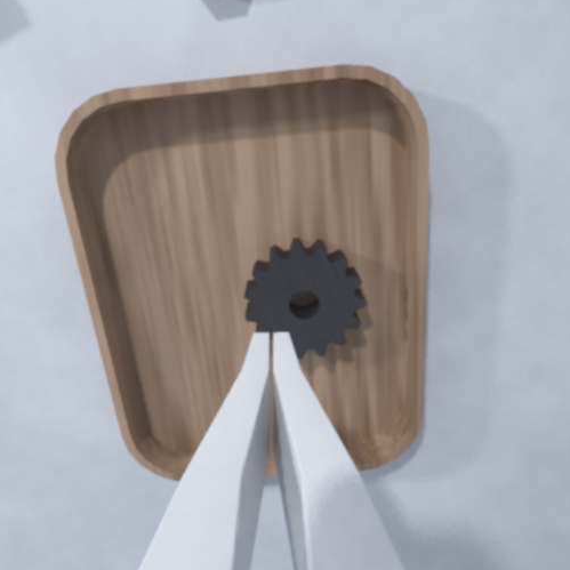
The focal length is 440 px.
Prompt: The gear at [314, 278] to the tray at [221, 211], how far? Reply in plain English.
Response: Between the gear at [314, 278] and the tray at [221, 211], the distance is 4.8 centimeters.

Prompt: Next: the spot at [69, 433] or the tray at [221, 211], which is closer to the camera? Reply in plain English.
Response: Between the spot at [69, 433] and the tray at [221, 211], the one closer to the camera is the tray at [221, 211].

Prompt: Give the 3D distance separating the spot at [322, 86] and the spot at [186, 182]. Reply in plain English.
Response: The Euclidean distance from the spot at [322, 86] to the spot at [186, 182] measures 6.5 centimeters.

Prompt: What's the straight distance from the spot at [407, 315] over to the spot at [69, 433]? Reply in plain English.
Response: Taking depth into account, the spot at [407, 315] and the spot at [69, 433] are 17.8 centimeters apart.

Prompt: Estimate the real-world distance between the spot at [287, 8] and the spot at [133, 160]. Reply in plain English.
Response: The spot at [287, 8] and the spot at [133, 160] are 8.1 centimeters apart.

Prompt: Tell me if the spot at [407, 315] is farther away than the spot at [287, 8]. (Y/N)
Response: Y

Prompt: How far is the spot at [322, 86] from me, looking through this camera? Reply in plain English.
Response: The spot at [322, 86] appears at a camera distance of 16.6 centimeters.

